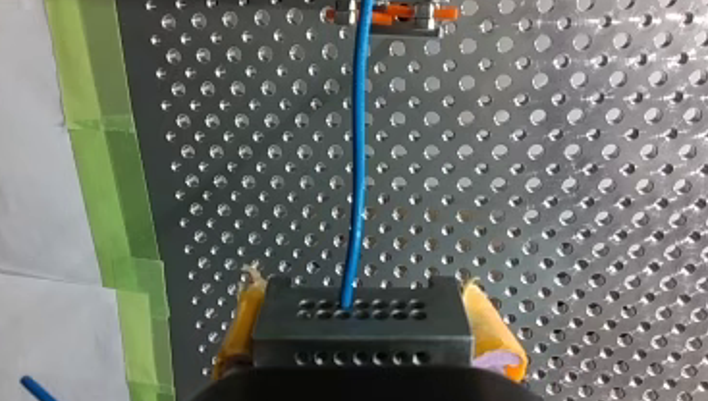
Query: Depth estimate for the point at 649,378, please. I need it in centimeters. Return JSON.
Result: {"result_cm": 36.8}
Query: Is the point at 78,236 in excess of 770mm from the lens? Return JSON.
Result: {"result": false}
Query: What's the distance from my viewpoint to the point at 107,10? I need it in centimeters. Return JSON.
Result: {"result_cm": 36.5}
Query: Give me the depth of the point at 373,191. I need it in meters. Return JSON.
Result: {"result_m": 0.367}
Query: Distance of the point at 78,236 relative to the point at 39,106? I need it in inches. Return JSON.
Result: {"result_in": 3.7}
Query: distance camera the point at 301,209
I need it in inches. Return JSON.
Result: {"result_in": 15.0}
